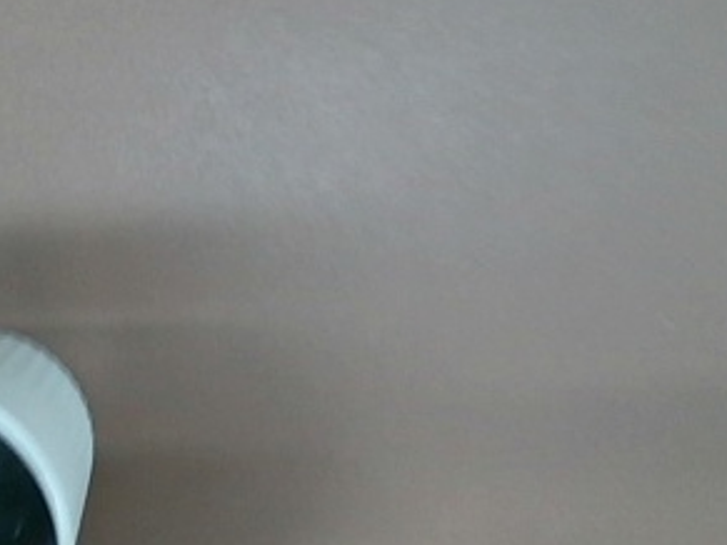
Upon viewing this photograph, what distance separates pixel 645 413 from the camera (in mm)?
334

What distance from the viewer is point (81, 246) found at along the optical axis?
29.9 cm

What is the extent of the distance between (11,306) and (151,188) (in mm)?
59

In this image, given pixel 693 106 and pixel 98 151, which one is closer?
pixel 98 151

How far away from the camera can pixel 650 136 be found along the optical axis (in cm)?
32.7

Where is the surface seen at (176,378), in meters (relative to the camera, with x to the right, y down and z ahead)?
(-0.061, 0.034, 0.307)

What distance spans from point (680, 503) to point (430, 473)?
0.084 m

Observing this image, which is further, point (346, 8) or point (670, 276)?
point (670, 276)

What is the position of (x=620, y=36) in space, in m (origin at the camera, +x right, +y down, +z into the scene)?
(0.080, -0.075, 0.323)

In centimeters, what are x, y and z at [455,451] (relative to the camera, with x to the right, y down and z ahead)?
(2.9, 5.8, 32.5)

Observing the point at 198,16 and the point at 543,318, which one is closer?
the point at 198,16

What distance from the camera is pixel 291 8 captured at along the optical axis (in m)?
0.304

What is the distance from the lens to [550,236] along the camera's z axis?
324 mm

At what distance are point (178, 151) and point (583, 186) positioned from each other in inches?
5.11

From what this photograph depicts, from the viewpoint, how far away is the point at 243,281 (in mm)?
309

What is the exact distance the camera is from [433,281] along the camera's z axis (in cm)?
31.9

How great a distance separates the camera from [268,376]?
0.312 meters

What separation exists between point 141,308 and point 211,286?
0.024 meters

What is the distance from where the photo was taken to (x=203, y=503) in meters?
0.312

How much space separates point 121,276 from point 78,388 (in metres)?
0.039

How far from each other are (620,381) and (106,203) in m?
0.177
